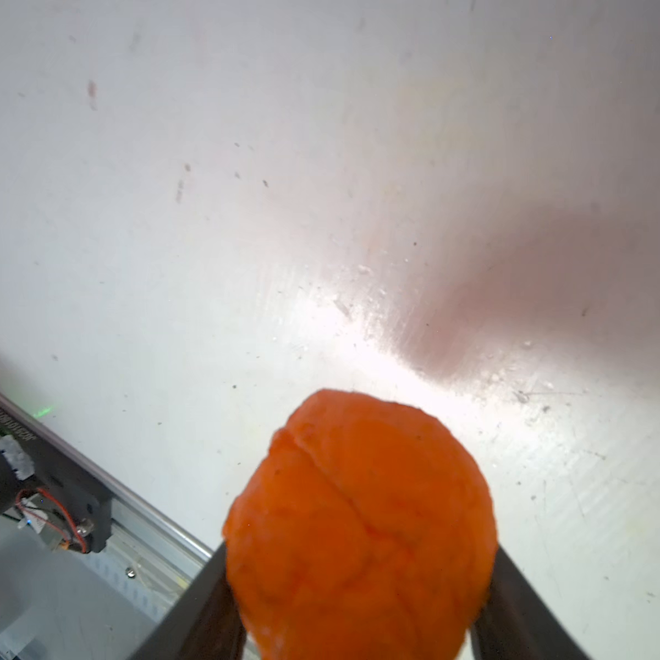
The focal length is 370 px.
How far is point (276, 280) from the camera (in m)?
0.162
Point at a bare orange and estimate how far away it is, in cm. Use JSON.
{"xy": [359, 514], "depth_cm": 6.7}
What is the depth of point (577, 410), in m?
0.133
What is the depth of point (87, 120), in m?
0.172
